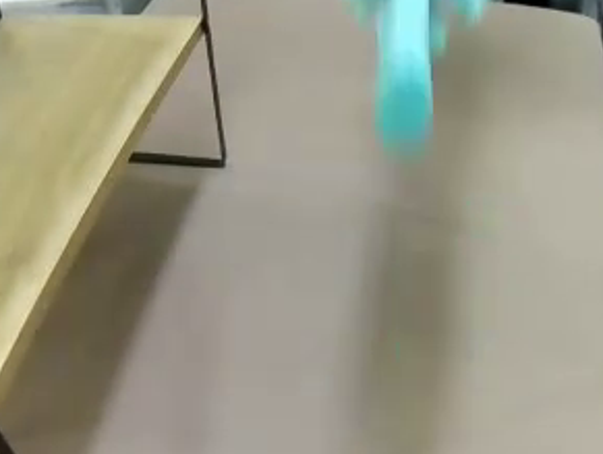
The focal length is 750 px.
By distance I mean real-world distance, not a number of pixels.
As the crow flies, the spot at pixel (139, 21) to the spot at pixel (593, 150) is 46 cm.
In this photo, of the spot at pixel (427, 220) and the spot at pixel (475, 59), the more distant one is the spot at pixel (475, 59).
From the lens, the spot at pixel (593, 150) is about 74 cm away.
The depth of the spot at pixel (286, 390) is 54 cm.
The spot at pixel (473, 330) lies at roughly 57 cm from the camera.
